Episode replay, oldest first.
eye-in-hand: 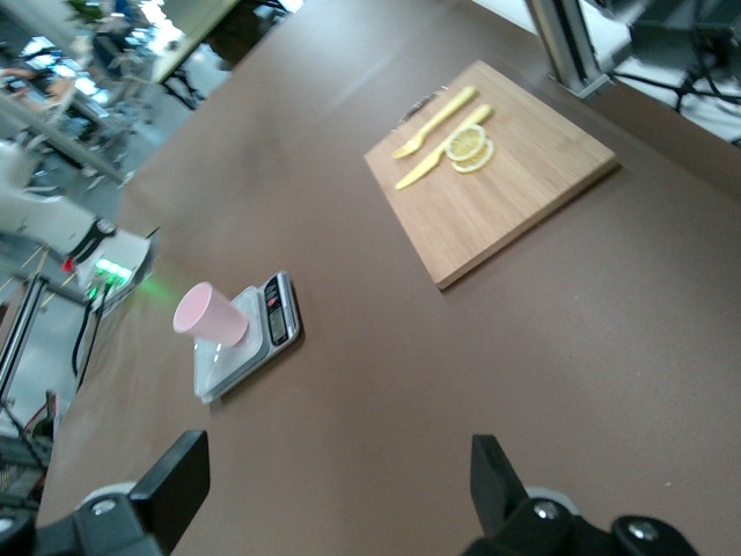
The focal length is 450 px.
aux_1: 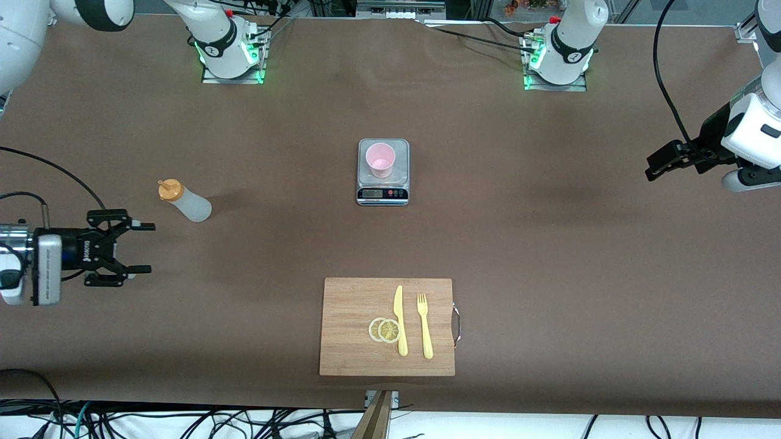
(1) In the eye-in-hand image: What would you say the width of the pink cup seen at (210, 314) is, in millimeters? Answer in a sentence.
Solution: The pink cup seen at (210, 314) has a width of 66 mm.
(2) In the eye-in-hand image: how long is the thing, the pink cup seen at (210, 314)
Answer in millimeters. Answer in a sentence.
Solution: The real-world length of the pink cup seen at (210, 314) comes to approximately 102 mm.
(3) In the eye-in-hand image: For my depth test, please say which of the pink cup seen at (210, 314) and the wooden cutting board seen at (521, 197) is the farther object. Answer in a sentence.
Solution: Comparing the wooden cutting board seen at (521, 197) and the pink cup seen at (210, 314), the more distant object is the pink cup.
